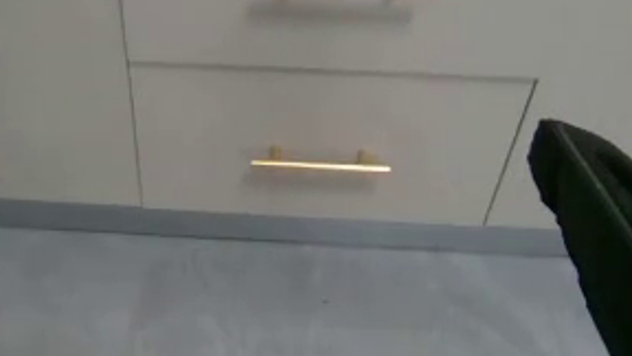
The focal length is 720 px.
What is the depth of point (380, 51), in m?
0.655
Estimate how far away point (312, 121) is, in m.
0.718
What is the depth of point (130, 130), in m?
0.756
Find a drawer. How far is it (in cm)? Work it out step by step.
Location: (429, 126)
Edges: (138, 137), (507, 152)
Span in pixels = √((507 − 138)² + (152 − 137)²) = 369 px
True span ≈ 38.1 cm
Depth = focal length × true span ÷ span in pixels = 720 × 38.1 ÷ 369 = 74.3 cm
